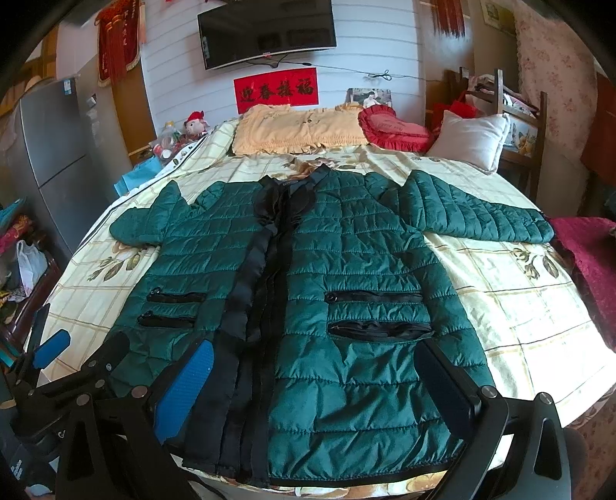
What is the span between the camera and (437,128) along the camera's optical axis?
3.273 ft

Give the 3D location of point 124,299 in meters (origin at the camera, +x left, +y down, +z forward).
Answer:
(0.338, 0.049, 0.334)

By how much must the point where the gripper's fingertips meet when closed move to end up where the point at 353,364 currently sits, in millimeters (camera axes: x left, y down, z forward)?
(-39, 48, 76)

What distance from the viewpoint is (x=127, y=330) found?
9.87 inches

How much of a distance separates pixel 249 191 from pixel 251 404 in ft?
1.44

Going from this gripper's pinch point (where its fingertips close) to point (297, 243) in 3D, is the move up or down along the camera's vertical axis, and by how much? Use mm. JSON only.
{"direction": "up", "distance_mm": 79}

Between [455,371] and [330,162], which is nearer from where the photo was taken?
[455,371]

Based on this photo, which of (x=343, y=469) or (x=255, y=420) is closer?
(x=343, y=469)

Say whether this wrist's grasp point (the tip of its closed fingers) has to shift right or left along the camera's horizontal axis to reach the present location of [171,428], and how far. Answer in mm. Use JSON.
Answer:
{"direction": "left", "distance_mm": 51}

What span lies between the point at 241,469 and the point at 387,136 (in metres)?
1.19

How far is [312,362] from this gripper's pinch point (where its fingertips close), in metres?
0.09

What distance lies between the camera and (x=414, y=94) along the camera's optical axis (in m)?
1.01

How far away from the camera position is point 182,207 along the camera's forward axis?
0.44 meters

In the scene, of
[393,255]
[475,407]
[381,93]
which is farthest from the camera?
[381,93]

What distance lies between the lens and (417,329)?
0.736ft

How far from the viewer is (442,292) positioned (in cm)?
24.6

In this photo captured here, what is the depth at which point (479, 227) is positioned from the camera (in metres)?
0.35

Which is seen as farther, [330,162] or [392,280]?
[330,162]

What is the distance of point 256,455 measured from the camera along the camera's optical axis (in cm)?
14.4

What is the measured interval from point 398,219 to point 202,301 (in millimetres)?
320

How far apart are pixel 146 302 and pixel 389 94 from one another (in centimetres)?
149.2

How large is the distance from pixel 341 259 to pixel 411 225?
0.15 meters

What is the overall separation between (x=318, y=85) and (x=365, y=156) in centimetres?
78.2

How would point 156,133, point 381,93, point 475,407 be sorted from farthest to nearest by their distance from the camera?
1. point 156,133
2. point 381,93
3. point 475,407

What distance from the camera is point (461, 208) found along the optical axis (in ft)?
1.24

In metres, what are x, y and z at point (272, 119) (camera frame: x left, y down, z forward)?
(0.195, -0.792, 1.030)

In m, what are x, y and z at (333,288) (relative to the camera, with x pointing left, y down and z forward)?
(-0.027, 0.018, 0.278)
